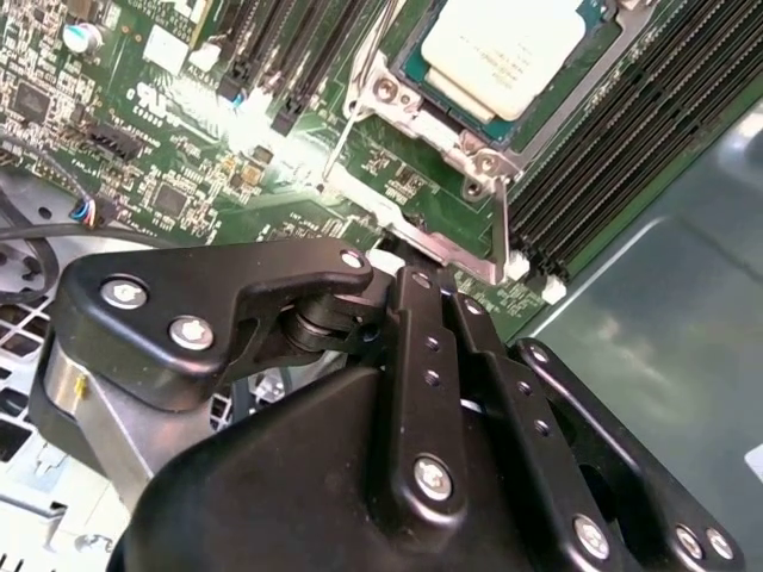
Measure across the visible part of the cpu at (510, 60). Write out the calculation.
True size ~ 4.8 cm
Endpoints: (423, 60), (565, 60)
Size in the image = 565 - 423 = 142 px
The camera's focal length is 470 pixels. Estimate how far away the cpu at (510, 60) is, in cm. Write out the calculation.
Distance = focal length * true size / size in the image = 470 * 4.8 / 142 = 15.9 cm
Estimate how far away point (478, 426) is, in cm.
9.1
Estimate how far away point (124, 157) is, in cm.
18.1
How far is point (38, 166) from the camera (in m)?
0.19
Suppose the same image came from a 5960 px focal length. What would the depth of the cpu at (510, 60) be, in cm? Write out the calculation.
Distance = focal length * true size / size in the image = 5960 * 4.8 / 142 = 201.5 cm
